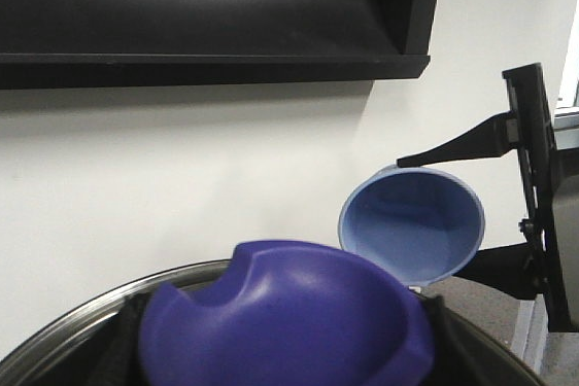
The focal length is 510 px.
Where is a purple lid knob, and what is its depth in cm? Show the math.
Pixel: (294, 355)
Opposite edges: (139, 339), (432, 354)
Size in the image = √((432 - 139)² + (354 - 339)²) = 293 px
True size ≈ 5.2 cm
Distance from the camera = focal length × true size / size in the image = 510 × 5.2 / 293 = 9.1 cm
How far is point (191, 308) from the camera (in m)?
0.101
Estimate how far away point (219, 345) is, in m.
0.098
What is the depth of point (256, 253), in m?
0.114
